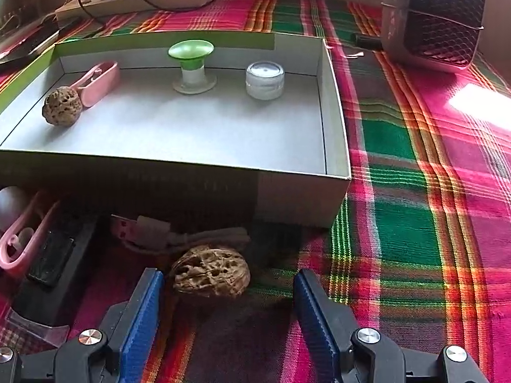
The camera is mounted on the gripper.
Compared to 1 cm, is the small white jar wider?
yes

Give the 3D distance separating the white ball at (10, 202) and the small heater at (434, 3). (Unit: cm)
36.0 cm

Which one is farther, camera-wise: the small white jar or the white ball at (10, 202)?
the small white jar

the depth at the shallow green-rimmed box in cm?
17.4 cm

